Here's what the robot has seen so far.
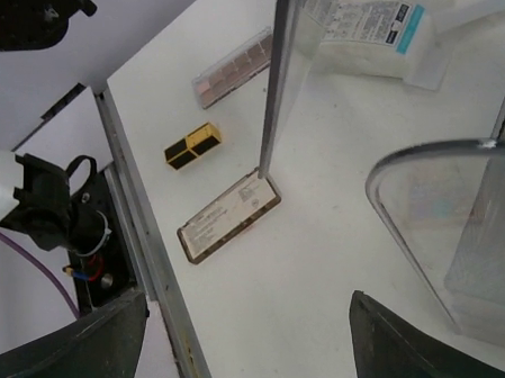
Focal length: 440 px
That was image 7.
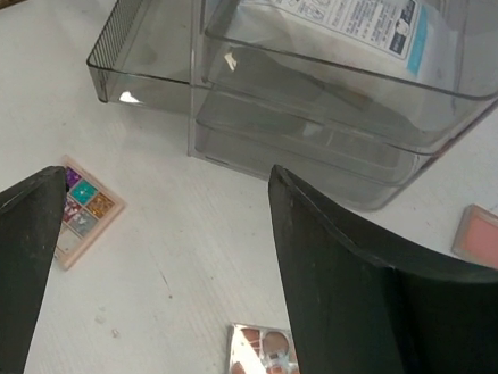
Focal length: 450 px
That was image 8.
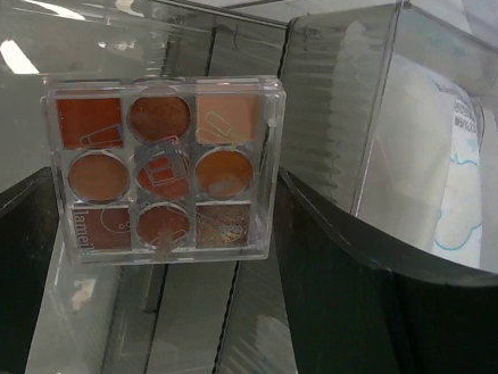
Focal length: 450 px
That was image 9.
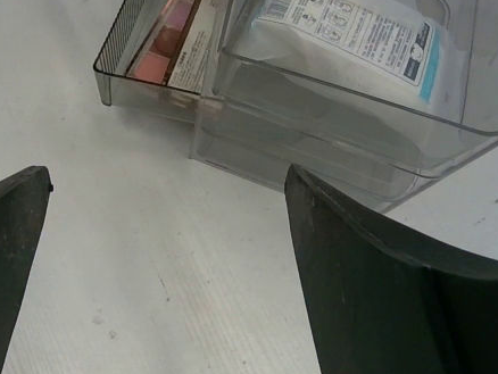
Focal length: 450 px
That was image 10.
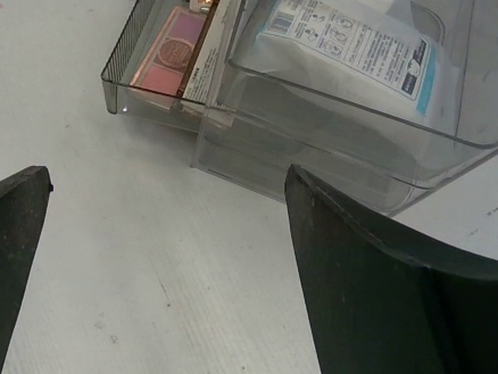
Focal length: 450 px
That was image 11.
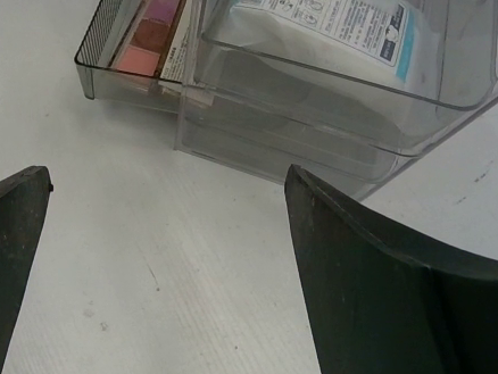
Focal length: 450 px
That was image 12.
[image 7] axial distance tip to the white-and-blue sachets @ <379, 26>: 15.6 inches
